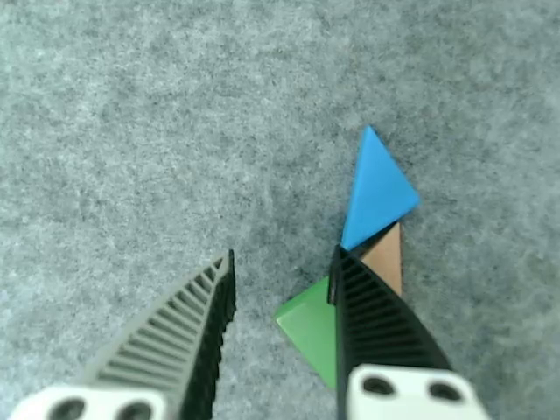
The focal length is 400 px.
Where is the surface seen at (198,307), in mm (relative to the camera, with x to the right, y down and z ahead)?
(-18, 25, 98)

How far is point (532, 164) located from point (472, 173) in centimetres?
2.3

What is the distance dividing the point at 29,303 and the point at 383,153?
5.09 inches

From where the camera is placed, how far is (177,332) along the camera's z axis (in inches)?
3.55

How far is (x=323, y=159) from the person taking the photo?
0.138m

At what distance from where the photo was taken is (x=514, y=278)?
5.66 inches

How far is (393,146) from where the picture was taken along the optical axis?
139 mm

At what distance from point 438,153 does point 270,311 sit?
8.1 cm

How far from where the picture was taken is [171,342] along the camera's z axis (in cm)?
8.7

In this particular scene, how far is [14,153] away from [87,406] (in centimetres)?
9.8

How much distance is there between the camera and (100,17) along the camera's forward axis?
0.131 m

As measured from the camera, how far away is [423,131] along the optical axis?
14.0 centimetres

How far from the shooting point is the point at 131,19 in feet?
0.432

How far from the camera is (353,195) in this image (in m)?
0.132

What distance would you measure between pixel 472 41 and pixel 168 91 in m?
0.107

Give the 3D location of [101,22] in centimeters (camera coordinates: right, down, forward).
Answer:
(-5.5, -6.0, 13.1)

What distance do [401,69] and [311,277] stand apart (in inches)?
3.10

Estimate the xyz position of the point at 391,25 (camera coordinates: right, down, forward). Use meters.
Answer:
(0.042, -0.062, 0.138)
